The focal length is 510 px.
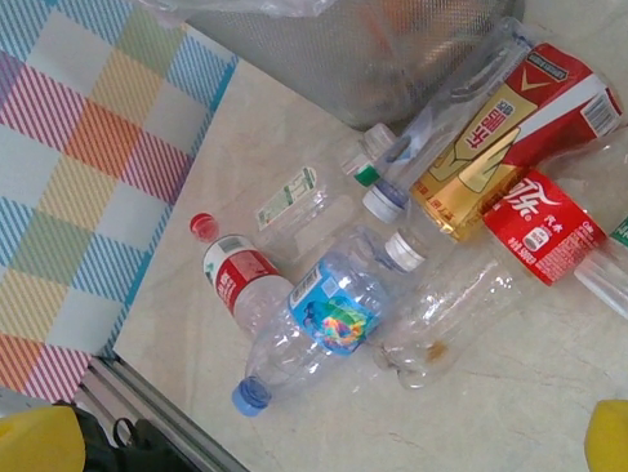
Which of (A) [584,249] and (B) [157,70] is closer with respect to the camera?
(A) [584,249]

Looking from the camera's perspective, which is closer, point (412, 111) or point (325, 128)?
point (412, 111)

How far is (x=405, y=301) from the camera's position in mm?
386

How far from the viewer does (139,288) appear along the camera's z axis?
2.492 feet

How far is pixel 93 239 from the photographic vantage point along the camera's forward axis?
0.765 meters

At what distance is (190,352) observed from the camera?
1.978ft

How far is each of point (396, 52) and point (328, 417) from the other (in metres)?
0.313

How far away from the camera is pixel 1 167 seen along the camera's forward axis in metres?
0.677

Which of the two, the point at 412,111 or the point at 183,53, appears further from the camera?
the point at 183,53

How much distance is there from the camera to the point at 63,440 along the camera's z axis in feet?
0.290

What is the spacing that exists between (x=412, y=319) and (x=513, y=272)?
87 millimetres

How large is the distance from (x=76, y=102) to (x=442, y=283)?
0.605 metres

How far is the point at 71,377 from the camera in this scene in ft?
2.524

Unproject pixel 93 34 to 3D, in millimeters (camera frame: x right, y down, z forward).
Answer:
(-316, -290, 730)

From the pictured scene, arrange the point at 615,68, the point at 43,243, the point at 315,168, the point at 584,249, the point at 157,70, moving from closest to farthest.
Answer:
the point at 584,249 → the point at 615,68 → the point at 315,168 → the point at 43,243 → the point at 157,70

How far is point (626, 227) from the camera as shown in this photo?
10.70 inches

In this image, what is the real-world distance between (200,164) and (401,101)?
40.1 cm

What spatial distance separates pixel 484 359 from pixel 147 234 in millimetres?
614

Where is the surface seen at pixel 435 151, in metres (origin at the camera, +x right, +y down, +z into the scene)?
(0.095, -0.066, 0.397)

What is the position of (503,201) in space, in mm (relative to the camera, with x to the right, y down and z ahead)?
(120, -22, 317)

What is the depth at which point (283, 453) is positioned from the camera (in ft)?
1.461

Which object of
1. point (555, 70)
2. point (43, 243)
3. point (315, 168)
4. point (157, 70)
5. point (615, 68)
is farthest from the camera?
point (157, 70)

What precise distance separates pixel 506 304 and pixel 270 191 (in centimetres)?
33.8
